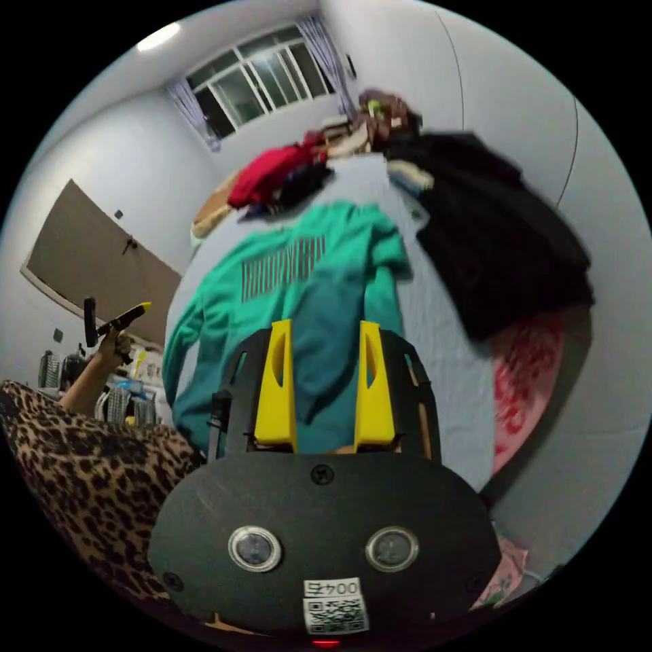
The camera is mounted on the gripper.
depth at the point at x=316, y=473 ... 4.6 cm
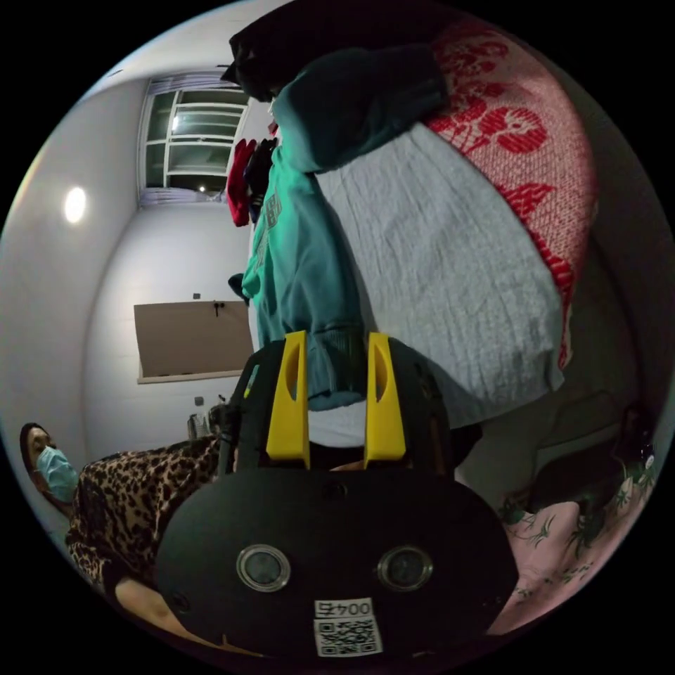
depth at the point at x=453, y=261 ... 10.9 cm
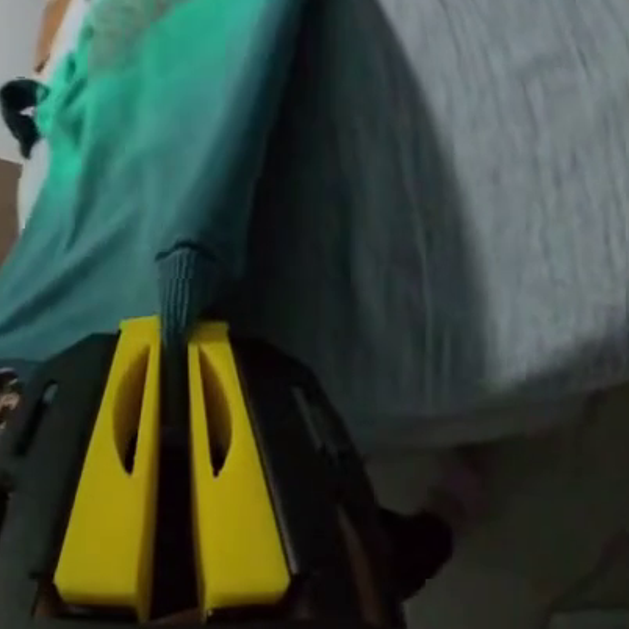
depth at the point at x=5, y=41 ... 224.5 cm
